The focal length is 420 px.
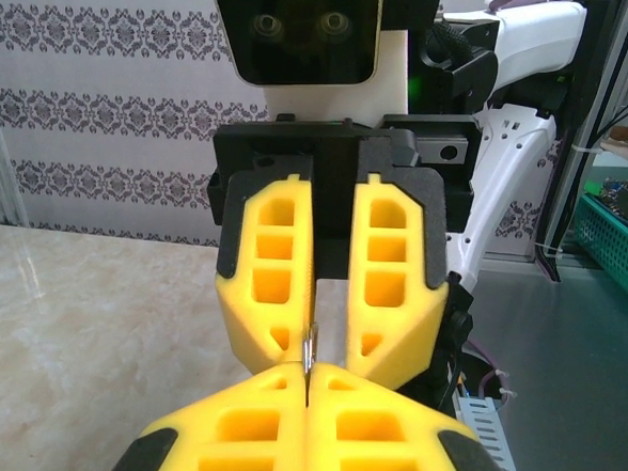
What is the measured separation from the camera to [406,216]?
12.2cm

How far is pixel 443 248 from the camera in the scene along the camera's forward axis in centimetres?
11.6

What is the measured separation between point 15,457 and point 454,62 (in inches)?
19.63

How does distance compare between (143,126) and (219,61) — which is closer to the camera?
(219,61)

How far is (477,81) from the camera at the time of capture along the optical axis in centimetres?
25.2

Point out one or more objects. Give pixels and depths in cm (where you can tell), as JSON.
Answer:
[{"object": "green basket", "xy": [621, 229], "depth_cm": 66.1}, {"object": "keyring", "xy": [309, 355]}]

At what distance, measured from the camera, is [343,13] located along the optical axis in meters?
0.113

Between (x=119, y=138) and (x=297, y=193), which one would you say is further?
(x=119, y=138)

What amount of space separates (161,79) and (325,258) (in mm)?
633

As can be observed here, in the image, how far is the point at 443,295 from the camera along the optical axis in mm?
109

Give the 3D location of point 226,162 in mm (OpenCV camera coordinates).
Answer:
(-31, -26, 150)

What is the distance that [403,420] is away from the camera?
69mm

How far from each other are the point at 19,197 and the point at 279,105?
2.896ft

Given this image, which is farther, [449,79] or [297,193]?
[449,79]

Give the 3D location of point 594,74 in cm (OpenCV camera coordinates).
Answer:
(26.4, -15.2, 39.6)

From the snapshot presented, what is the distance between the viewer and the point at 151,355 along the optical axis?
1.676 feet

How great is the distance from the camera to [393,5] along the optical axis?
0.367 feet

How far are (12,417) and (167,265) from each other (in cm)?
30.4
